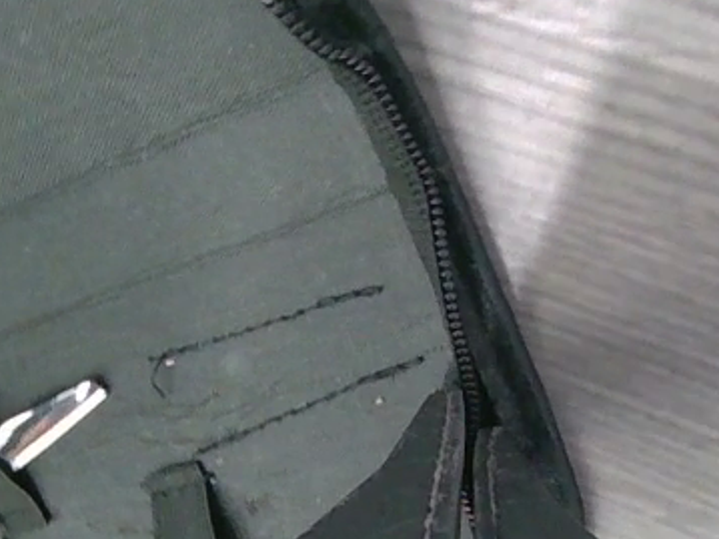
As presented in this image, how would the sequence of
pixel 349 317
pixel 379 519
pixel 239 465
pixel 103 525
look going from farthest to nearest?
1. pixel 103 525
2. pixel 239 465
3. pixel 349 317
4. pixel 379 519

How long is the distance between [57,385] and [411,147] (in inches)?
3.85

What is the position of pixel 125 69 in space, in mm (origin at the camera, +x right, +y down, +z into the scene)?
(-39, -34, 160)

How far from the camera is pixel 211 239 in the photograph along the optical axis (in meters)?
0.16

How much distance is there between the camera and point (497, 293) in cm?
14.3

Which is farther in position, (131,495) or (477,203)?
(131,495)

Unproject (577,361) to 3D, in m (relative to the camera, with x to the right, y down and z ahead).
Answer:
(0.037, 0.016, 0.143)

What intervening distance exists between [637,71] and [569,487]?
2.82 inches

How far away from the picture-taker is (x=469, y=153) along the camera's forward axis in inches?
5.56

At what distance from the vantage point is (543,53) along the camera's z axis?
0.13 metres

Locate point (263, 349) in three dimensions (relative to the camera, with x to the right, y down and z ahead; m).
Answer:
(-0.017, 0.015, 0.165)

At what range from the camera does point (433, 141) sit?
0.463 ft

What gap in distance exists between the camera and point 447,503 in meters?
0.10

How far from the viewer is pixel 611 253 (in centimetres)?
13.5

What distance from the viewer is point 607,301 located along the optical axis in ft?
0.45

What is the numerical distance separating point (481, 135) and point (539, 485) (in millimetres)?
60

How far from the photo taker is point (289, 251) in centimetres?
15.7

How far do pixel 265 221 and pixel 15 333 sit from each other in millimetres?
67

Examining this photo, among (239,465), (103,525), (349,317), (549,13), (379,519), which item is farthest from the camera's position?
(103,525)

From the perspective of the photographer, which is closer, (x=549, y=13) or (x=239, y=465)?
(x=549, y=13)

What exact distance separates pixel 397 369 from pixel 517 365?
0.87 inches

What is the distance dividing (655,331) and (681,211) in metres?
0.02

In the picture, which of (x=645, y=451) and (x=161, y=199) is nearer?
(x=645, y=451)
